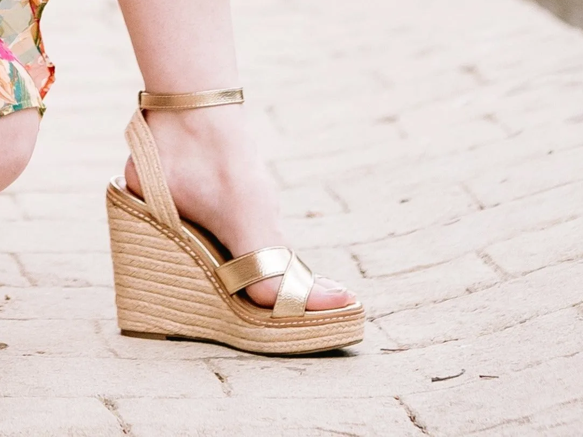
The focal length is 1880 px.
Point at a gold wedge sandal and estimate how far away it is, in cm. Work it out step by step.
Pixel: (203, 268)
Edges: (117, 177), (313, 352)
Span in pixels = √((313 − 117)² + (352 − 177)²) = 263 px
Physical span ≈ 23.0 cm
Distance = focal length × physical span ÷ span in pixels = 1880 × 23.0 ÷ 263 = 164.4 cm
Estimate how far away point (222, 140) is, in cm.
163.0
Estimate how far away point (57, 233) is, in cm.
197.4
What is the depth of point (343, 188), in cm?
210.4
